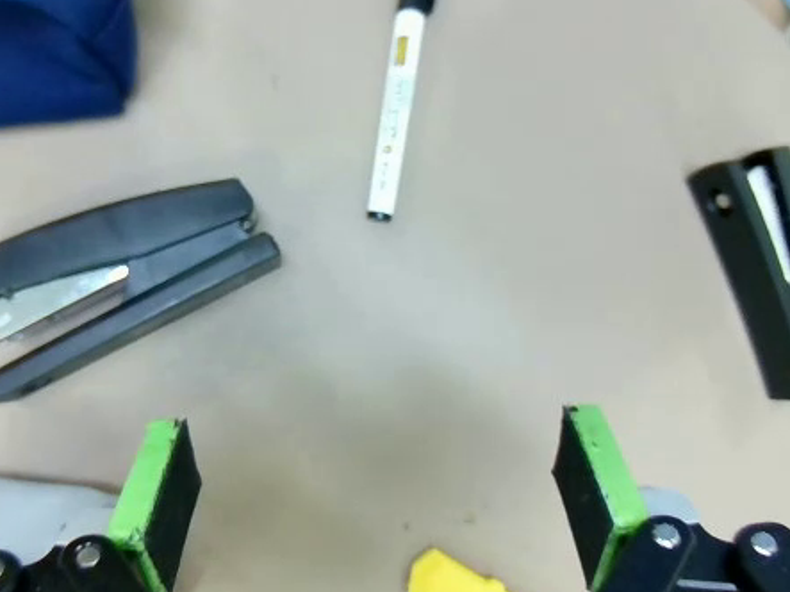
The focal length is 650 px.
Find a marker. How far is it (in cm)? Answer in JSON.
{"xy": [398, 74], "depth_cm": 25.6}
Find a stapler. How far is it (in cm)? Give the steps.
Position in the image: (116, 284)
Edges: (77, 215), (138, 338)
Size in pixels = sqrt((138 - 77)**2 + (338 - 215)**2) = 137 px
Physical size ~ 5.0 cm
Distance from the camera = focal length * physical size / size in pixels = 650 * 5.0 / 137 = 23.7 cm
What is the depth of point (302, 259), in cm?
25.2
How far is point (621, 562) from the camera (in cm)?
8.4
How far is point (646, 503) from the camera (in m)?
0.099
